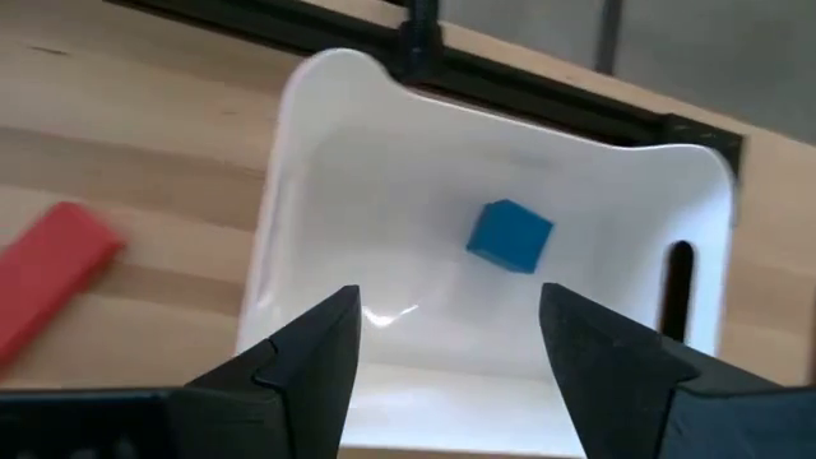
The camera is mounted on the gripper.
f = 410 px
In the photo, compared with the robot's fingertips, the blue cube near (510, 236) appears higher.
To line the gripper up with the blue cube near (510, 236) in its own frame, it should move 3.9 centimeters to the right and 2.2 centimeters down.
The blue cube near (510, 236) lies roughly 11.4 centimeters from the fingertips.
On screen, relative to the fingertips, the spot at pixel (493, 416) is lower.
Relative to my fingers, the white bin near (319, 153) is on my left.
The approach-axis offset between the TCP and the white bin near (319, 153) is 12.7 centimeters.
